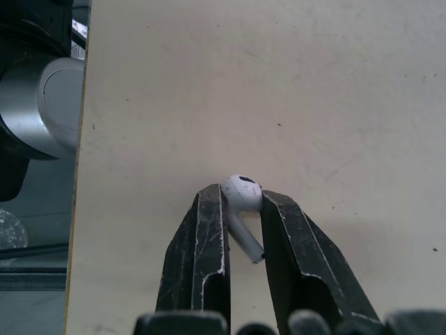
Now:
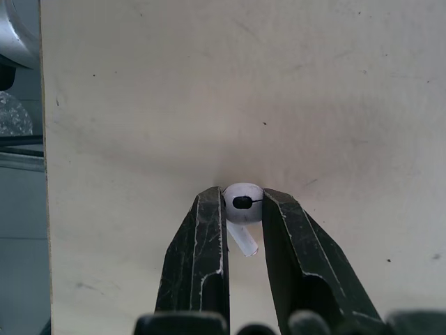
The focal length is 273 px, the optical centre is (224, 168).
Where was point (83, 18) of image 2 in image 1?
[121, 58]
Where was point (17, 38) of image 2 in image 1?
[43, 127]
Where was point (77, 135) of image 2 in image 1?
[107, 153]
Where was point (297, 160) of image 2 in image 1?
[312, 152]
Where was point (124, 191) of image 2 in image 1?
[150, 205]
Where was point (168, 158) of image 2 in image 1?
[193, 164]
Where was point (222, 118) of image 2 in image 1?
[240, 123]
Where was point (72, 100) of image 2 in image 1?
[106, 122]
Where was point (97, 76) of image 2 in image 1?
[129, 100]
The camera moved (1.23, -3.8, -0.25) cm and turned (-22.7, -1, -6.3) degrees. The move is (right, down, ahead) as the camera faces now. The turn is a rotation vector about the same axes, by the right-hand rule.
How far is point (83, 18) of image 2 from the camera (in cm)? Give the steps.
Same point in image 1: (121, 58)
Lens distortion: small
Corrected for the turn = (121, 58) rotated by (22.7, 1, 6.3) degrees = (119, -116)
Shift in y = -116 - 18 = -134 px
Pixels from centre = -116 - 168 = -284 px
Depth = (focal length * move down - pixels from centre * move ahead) / shift = (273 * (-3.8) - (-284) * (-0.25)) / (-134) = (-1037.4 - 71) / (-134) = -1108.4 / (-134) = 8.3 cm
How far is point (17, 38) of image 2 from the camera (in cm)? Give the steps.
Same point in image 1: (43, 127)
Lens distortion: small
Corrected for the turn = (43, 127) rotated by (22.7, 1, 6.3) degrees = (32, -21)
Shift in y = -21 - 38 = -59 px
Pixels from centre = -21 - 168 = -189 px
Depth = (focal length * move down - pixels from centre * move ahead) / shift = (273 * (-3.8) - (-189) * (-0.25)) / (-59) = (-1037.4 - 47.25) / (-59) = -1084.65 / (-59) = 18.4 cm
